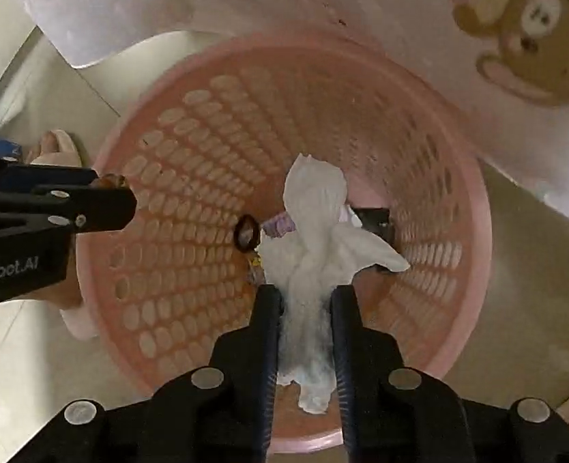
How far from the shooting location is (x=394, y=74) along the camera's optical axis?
20.7cm

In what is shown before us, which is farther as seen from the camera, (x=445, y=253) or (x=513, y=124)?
(x=445, y=253)

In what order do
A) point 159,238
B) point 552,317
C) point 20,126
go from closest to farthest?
point 159,238 < point 552,317 < point 20,126

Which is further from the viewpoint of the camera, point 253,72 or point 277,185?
point 277,185

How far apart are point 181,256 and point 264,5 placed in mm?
216

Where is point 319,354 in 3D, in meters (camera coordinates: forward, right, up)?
(0.126, 0.011, -0.038)

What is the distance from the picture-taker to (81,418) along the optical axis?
0.067 m

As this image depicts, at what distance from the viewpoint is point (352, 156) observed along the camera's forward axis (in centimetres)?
37.7

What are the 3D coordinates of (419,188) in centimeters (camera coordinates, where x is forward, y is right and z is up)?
(29.2, 9.8, 3.0)

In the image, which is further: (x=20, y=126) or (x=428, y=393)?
(x=20, y=126)

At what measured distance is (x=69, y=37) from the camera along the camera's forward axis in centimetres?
26.3

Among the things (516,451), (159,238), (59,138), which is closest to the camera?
(516,451)

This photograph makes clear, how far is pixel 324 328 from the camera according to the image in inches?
5.12

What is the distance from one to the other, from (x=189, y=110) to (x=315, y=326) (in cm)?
19.4

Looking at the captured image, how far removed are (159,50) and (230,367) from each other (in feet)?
1.626

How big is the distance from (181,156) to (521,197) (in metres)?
0.331

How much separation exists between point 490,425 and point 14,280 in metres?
0.109

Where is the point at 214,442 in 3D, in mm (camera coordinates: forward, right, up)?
(69, -13, -38)

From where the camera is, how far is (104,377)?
496 mm

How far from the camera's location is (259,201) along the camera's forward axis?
0.433 m

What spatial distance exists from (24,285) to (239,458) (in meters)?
0.066

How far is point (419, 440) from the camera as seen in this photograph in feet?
0.203

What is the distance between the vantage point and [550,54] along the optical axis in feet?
0.269
